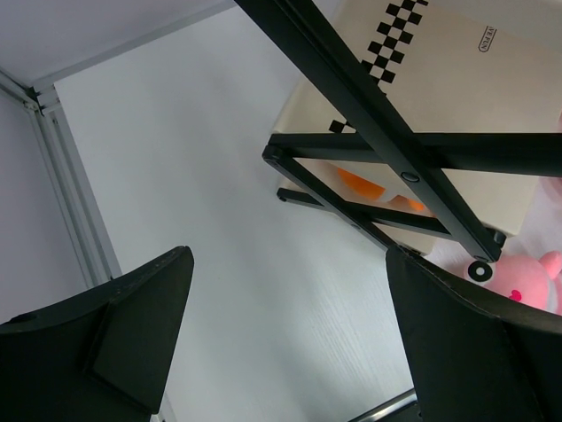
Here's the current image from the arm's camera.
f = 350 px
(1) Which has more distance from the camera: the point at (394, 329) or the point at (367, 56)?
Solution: The point at (394, 329)
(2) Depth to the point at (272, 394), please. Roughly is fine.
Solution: Approx. 20in
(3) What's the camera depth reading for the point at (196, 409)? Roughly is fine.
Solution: Approx. 20in
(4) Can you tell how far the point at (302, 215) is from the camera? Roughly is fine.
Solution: Approx. 22in
